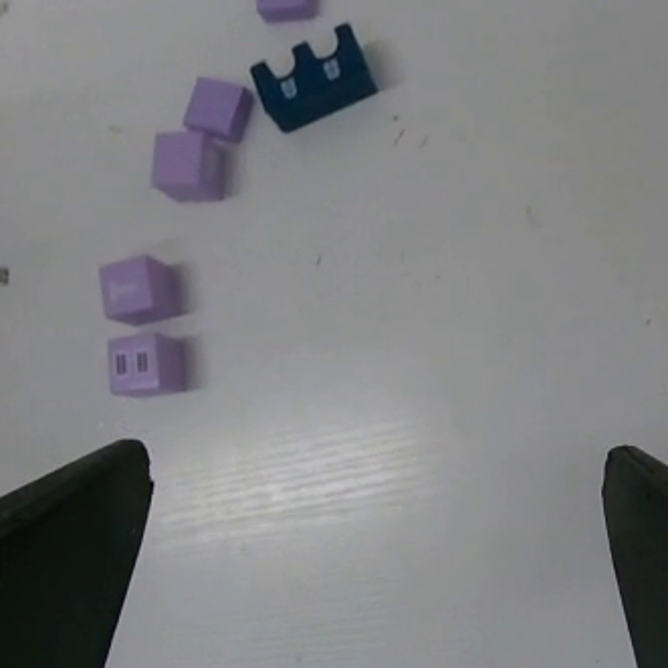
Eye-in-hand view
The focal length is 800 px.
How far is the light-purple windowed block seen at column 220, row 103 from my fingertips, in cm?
34.5 centimetres

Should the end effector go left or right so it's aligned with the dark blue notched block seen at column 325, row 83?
left

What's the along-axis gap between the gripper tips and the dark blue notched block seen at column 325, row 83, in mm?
295 millimetres

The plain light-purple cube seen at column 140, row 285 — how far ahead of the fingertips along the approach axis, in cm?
21.7 centimetres

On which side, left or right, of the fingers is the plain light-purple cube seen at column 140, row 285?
left

